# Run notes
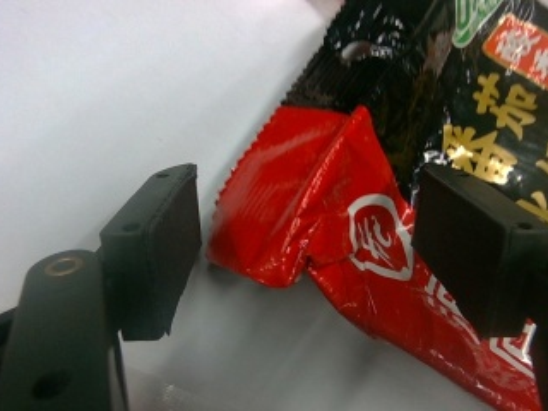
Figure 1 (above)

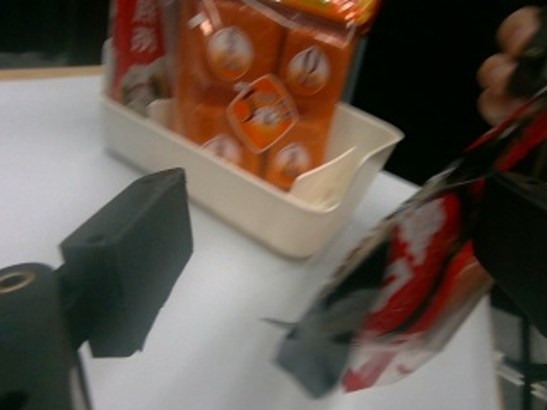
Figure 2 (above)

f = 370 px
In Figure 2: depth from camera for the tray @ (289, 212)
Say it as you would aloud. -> Twenty-five centimetres
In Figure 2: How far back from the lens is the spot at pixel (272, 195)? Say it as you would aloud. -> Twenty-five centimetres
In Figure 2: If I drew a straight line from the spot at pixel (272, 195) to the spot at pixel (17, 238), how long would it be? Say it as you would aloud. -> Fifteen centimetres
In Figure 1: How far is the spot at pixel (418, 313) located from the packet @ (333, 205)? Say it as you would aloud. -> Three centimetres
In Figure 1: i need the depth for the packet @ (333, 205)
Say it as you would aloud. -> Nine centimetres
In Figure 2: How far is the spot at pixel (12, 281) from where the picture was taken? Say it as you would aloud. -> Seven centimetres
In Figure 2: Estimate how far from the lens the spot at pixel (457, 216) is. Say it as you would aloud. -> Ten centimetres
